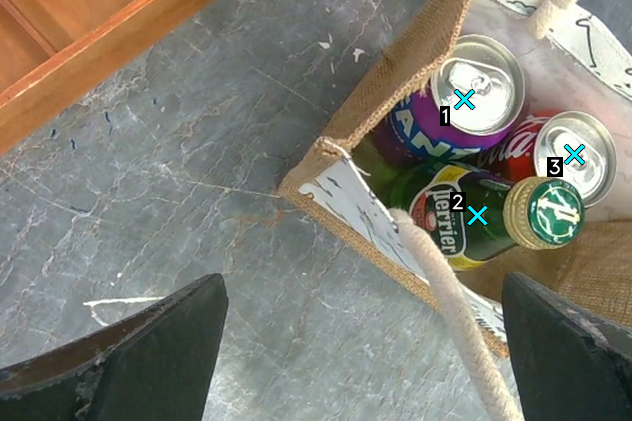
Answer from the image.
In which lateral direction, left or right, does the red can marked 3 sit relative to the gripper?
right

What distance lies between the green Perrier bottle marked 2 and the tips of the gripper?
approx. 8.5 cm

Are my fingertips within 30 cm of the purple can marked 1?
yes

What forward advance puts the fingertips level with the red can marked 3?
approx. 11.3 cm

